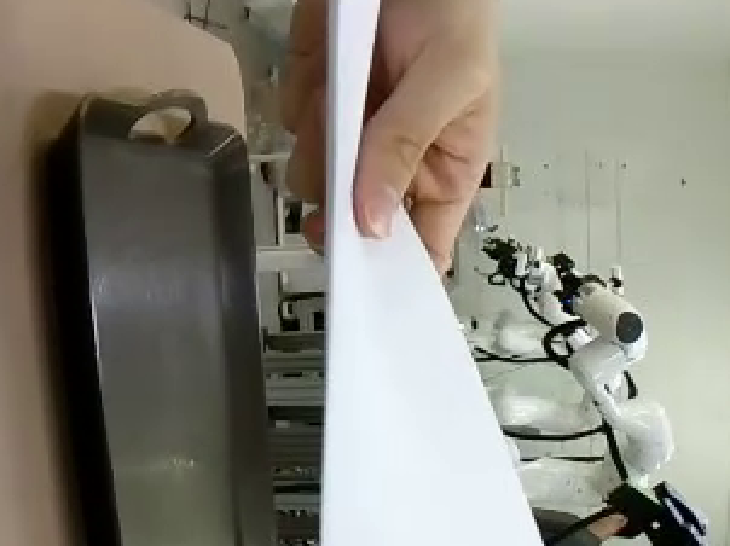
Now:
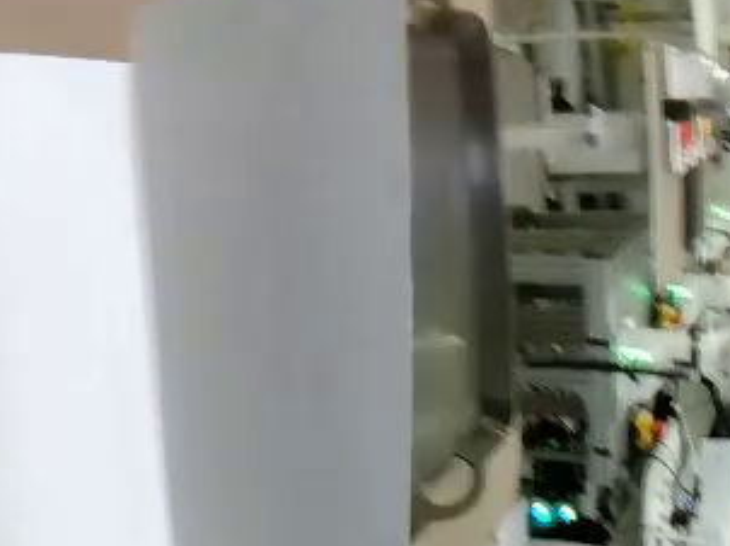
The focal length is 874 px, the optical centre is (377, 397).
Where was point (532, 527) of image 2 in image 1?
out of view
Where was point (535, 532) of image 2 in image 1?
out of view
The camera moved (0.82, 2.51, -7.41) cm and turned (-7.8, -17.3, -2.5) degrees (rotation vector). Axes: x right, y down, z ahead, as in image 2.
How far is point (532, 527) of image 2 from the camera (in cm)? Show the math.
Match in image 1: out of view, so can't triangulate
Depth by eye: about 254.8 cm
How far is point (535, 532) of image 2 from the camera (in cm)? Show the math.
Match in image 1: out of view, so can't triangulate
Depth by eye: about 255.5 cm
